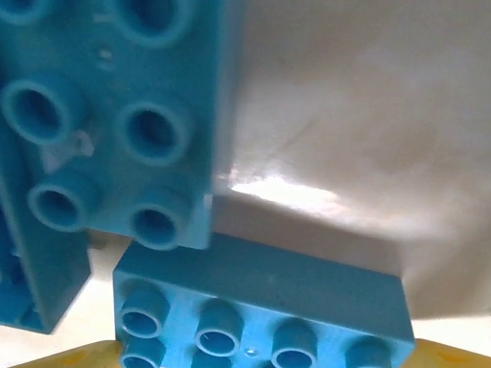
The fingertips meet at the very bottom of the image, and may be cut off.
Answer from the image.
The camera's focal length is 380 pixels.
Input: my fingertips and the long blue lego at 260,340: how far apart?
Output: about 1.4 centimetres
